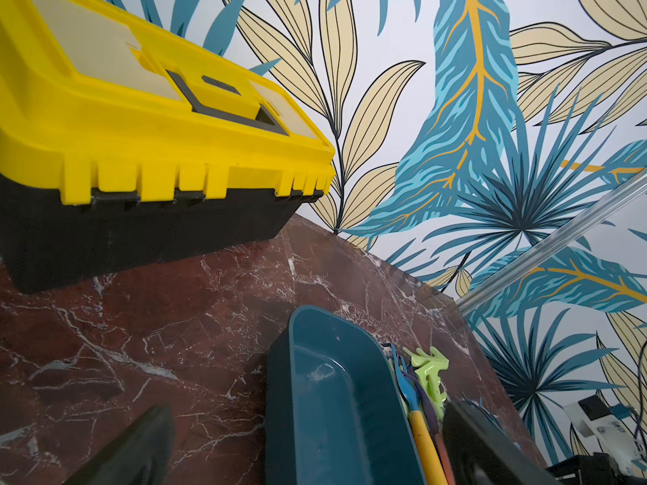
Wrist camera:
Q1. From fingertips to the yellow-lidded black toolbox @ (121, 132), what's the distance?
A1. 186 mm

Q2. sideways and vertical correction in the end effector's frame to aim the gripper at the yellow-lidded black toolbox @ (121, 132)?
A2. left: 115 mm, up: 71 mm

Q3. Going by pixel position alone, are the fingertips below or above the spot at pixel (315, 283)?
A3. below

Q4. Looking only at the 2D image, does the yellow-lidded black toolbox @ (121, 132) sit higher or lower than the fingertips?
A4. higher

